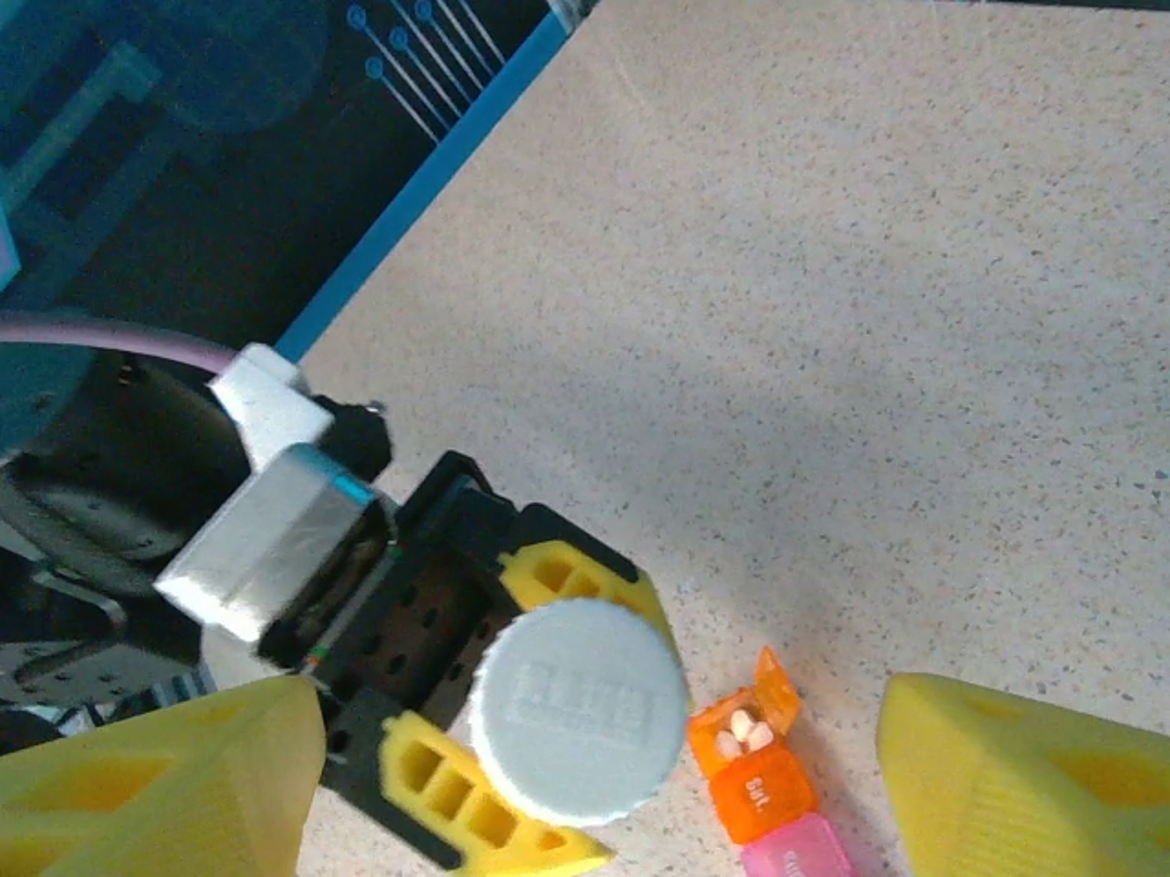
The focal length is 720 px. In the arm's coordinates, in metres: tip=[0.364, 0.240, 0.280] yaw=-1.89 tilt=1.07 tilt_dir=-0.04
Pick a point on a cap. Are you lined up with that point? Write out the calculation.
Cap: pixel (578, 695)
Going straight down, the gripper lands at: (887, 822)
Offset right in the image ≈ -0.020 m
Offset up in the image ≈ 0.010 m
Image right, in the arm's axes = (cos(yaw), sin(yaw)) = (cos(-1.89), sin(-1.89)) = (-0.314, -0.949)
Image up, in the arm's axes = (-sin(yaw), cos(yaw)) = (0.949, -0.314)
Move = offset right × image right + offset up × image up = -0.020 × (-0.314, -0.949) + 0.010 × (0.949, -0.314) = (0.016, 0.016) m
Goal = tip + move = (0.364, 0.240) + (0.016, 0.016) = (0.380, 0.256) m
Length of the move = √(0.016² + 0.016²) = 0.023 m
Lined up (within 0.02 m)? 0.023 ≥ 0.02, so no
